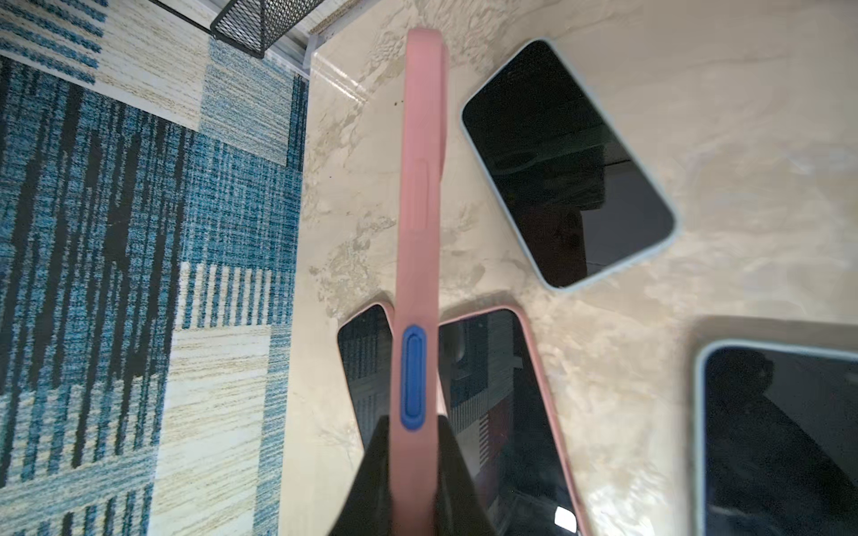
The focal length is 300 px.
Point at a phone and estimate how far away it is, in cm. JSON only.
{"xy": [591, 216], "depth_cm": 17.3}
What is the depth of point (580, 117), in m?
0.181
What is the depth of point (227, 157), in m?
0.381
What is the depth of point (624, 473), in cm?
15.6
